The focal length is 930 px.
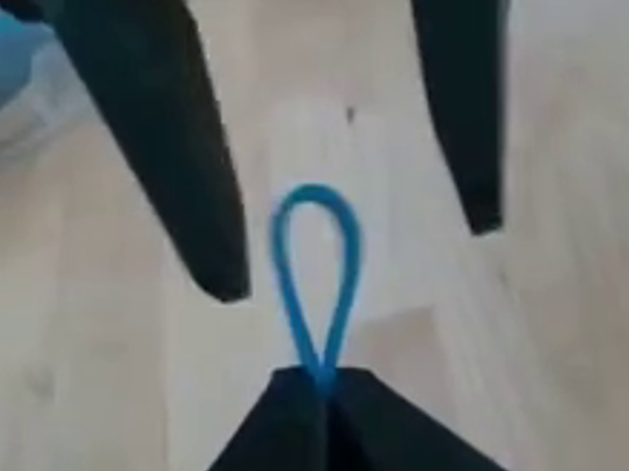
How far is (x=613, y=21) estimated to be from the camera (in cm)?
32.4

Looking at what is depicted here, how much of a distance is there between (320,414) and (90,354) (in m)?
0.257

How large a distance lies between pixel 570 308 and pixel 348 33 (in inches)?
6.19

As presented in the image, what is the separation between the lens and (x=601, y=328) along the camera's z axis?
26.5 cm

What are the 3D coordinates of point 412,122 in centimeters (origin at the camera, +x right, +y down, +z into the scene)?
(3.4, -4.0, 33.6)

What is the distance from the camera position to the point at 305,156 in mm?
346

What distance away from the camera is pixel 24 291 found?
36.7cm

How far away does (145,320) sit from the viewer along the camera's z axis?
0.332 metres

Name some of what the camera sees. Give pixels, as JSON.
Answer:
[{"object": "blue rubber band", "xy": [305, 280]}]

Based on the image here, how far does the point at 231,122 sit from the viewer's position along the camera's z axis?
0.374m

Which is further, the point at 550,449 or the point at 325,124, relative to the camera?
the point at 325,124

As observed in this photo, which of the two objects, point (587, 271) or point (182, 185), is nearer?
point (182, 185)

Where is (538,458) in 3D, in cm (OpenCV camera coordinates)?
(5.8, 5.9, 25.1)

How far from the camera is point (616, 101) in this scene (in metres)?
0.305

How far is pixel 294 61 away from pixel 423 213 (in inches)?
4.06

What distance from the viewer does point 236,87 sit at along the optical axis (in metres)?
0.384

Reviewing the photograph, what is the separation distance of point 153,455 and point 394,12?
19.4cm
